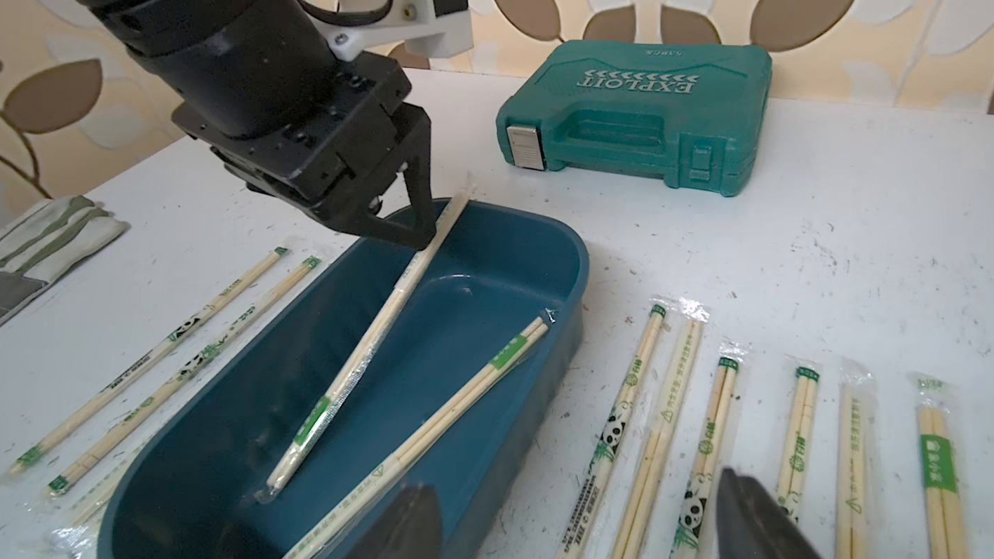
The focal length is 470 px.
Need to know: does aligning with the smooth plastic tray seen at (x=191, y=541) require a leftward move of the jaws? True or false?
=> True
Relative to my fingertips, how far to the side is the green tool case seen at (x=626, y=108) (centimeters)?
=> 5.0 cm to the right
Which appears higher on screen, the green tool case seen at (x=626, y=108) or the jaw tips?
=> The green tool case seen at (x=626, y=108)
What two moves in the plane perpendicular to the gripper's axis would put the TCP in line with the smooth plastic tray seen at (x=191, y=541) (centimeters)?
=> 19.9 cm to the left, 15.1 cm down
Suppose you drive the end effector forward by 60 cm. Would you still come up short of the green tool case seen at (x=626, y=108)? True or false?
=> False
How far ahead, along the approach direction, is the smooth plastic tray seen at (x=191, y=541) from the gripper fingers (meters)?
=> ~0.092 m
